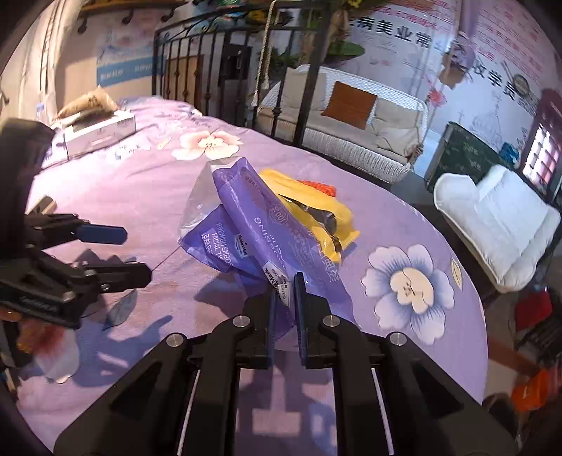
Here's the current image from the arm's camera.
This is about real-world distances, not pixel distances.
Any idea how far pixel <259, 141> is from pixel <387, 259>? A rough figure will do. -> 35cm
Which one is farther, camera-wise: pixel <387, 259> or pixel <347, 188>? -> pixel <347, 188>
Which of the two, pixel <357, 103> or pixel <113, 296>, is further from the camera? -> pixel <357, 103>
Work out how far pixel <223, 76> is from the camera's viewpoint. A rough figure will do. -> 125cm
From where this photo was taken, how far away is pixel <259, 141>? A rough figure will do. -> 45cm
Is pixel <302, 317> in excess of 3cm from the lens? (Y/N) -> Y
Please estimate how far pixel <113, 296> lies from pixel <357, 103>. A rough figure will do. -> 178cm
